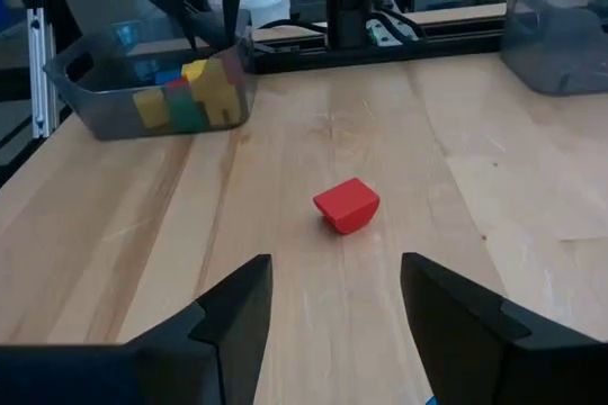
The sideways correction needed to align the end effector with the lone red block is 20 millimetres right.
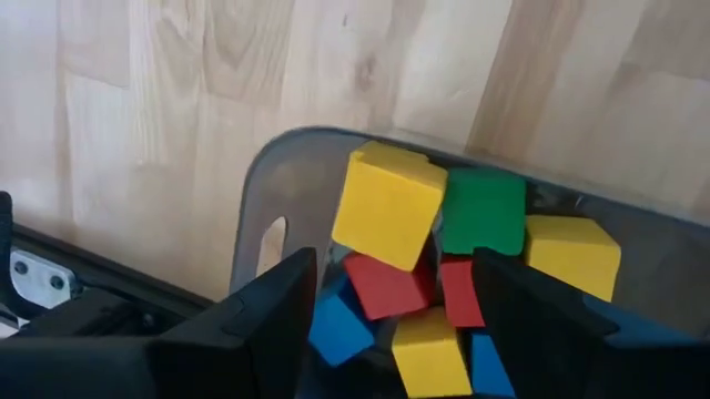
The sideways correction needed to align the end effector with the grey tray located at <262, 182> is 63 millimetres left.
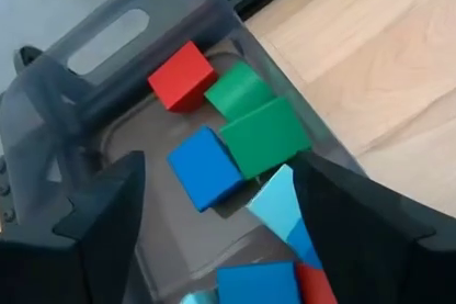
The sideways correction needed to align the end effector with the red block located at <183, 75> is 11 millimetres left.
